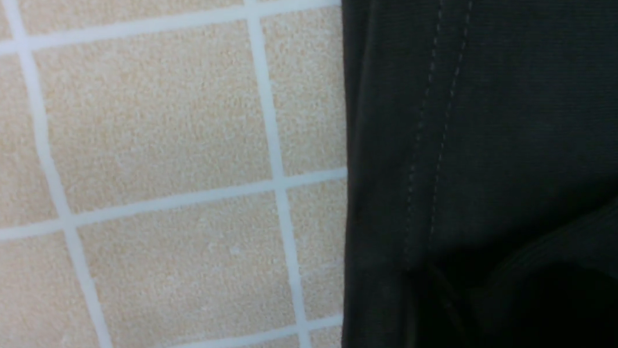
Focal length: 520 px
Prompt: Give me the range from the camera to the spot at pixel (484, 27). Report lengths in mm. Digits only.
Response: 114

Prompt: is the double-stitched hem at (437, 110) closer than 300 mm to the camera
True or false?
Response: true

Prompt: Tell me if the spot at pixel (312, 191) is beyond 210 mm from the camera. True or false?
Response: false

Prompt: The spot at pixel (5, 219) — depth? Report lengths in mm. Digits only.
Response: 118

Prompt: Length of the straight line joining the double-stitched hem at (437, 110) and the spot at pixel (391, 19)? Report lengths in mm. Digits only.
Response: 22

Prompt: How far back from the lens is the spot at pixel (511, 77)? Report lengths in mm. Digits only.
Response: 117

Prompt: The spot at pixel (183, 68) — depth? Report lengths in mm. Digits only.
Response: 113

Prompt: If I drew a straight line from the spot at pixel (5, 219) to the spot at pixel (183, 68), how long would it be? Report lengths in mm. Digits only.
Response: 53

